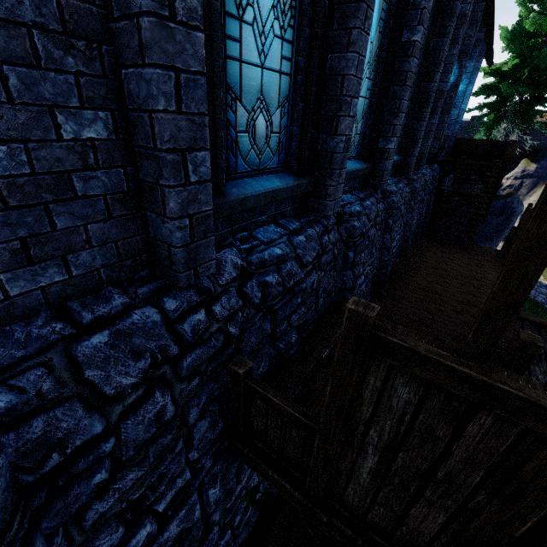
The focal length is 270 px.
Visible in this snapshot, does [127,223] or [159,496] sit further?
[159,496]

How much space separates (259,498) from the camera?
3996 mm

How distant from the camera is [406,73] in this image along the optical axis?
18.6 feet

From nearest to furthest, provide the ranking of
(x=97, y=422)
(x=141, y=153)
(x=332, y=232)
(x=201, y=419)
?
(x=97, y=422)
(x=141, y=153)
(x=201, y=419)
(x=332, y=232)

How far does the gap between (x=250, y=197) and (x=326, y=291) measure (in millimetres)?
2620

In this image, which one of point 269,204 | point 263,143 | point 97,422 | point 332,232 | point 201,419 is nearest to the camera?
point 97,422

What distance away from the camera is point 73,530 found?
186 cm

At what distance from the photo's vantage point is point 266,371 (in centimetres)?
373

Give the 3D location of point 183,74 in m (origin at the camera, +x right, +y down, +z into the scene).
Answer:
(-0.60, -1.33, 1.83)

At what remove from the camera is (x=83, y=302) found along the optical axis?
6.92 ft

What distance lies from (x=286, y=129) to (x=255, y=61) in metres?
0.94

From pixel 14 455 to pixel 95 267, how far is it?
125 centimetres

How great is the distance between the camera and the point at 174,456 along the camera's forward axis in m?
2.54

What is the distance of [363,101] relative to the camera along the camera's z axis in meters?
5.44

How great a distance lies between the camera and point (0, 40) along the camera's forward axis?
56.2 inches

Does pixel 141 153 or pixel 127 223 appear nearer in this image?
pixel 141 153

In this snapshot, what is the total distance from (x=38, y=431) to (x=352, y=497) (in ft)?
7.75

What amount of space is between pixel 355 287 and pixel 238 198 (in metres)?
4.08

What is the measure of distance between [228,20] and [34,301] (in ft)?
9.46

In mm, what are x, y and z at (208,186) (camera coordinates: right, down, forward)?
(-551, -732, 2307)

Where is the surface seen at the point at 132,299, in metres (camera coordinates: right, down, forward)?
(-1.18, 0.22, 2.29)

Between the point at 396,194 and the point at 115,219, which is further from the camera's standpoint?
the point at 396,194

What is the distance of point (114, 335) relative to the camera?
2.04 m
